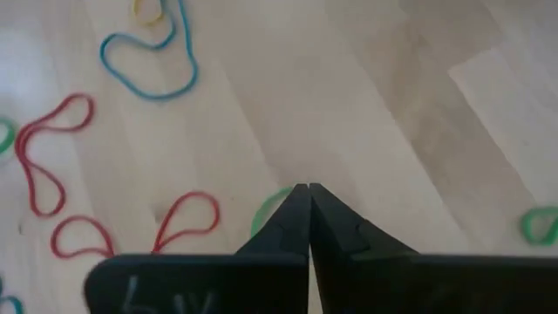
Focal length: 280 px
Need depth of the surface at (55, 113) from the camera. About 9.5 inches
For the surface at (198, 116) and the surface at (317, 236), how much farther from the camera is the first? About 5.3 inches
how far away is the surface at (282, 104) from the camera in this shot About 8.3 inches
Give the depth of the surface at (142, 183) relative to the camera. About 8.5 inches
Estimate the camera's range to the surface at (242, 91). About 8.6 inches
Work out how far the surface at (244, 117) is from the camera's viewpoint. About 8.4 inches
Based on this photo, what's the distance between the surface at (244, 117) and the surface at (198, 116)? About 1.5 inches
